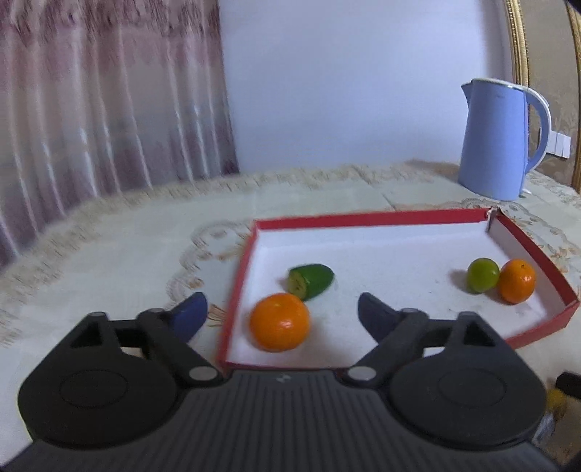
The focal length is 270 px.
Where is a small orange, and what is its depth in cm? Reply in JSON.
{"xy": [279, 318], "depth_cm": 17.1}
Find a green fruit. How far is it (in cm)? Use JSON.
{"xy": [483, 274], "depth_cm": 19.5}
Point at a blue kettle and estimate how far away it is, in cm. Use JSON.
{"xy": [495, 164], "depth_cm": 37.9}
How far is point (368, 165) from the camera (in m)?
0.60
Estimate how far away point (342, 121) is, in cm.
102.6
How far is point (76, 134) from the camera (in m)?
0.57
